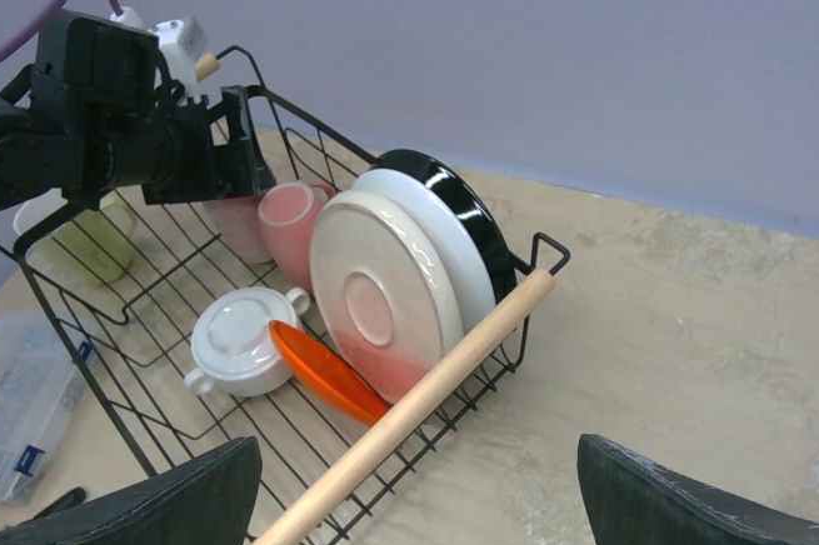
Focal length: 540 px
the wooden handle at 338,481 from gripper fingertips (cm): 18.5
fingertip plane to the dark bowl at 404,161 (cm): 33.0
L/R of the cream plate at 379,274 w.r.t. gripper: left
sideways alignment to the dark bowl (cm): 0.9 to the left
